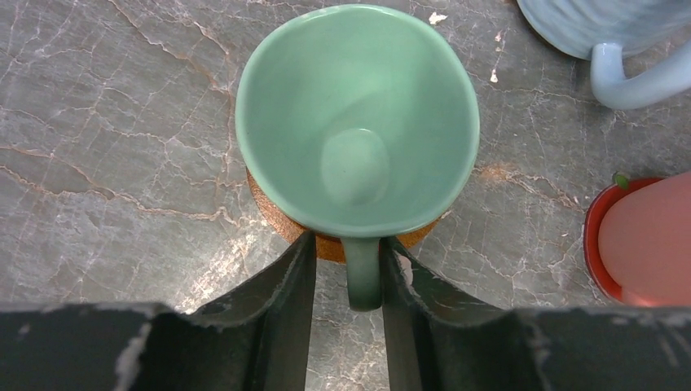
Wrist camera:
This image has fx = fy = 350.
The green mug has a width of 8.7 cm.
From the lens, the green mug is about 17.0 cm away.
